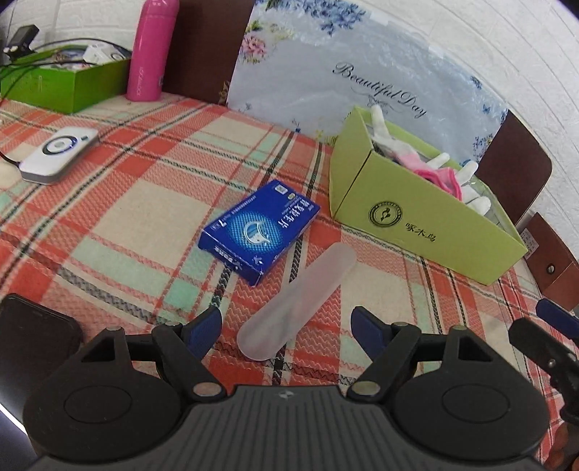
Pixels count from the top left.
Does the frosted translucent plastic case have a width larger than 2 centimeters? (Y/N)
Y
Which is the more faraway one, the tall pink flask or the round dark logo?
tall pink flask
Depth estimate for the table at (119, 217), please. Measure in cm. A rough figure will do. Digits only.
18
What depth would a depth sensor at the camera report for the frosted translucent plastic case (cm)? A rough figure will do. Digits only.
19
